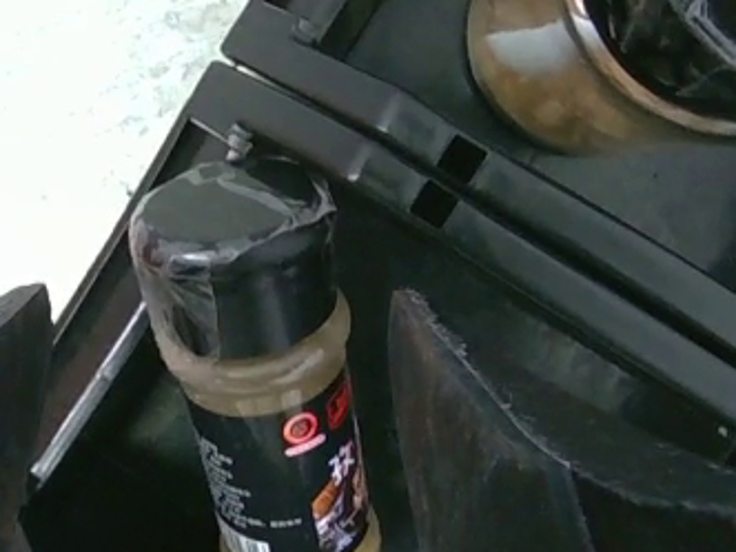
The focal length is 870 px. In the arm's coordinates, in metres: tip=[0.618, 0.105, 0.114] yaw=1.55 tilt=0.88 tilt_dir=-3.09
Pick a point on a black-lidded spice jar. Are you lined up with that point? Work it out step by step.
Black-lidded spice jar: at (262, 404)
Spot straight below the gripper: (222, 300)
Offset right in the picture ≈ 0.006 m
Offset up in the picture ≈ -0.022 m
Picture right, in the arm's axes = (cos(yaw), sin(yaw)) = (cos(1.55), sin(1.55)) = (0.021, 1.000)
Picture up, in the arm's axes = (-sin(yaw), cos(yaw)) = (-1.000, 0.021)
Move = offset right × picture right + offset up × picture up = 0.006 × (0.021, 1.000) + (-0.022) × (-1.000, 0.021) = (0.022, 0.006) m
New position = tip + move = (0.618, 0.105) + (0.022, 0.006) = (0.640, 0.111) m
Length of the move = √(0.022² + 0.006²) = 0.023 m
Lined up (within 0.02 m)? 0.023 ≥ 0.02, so no
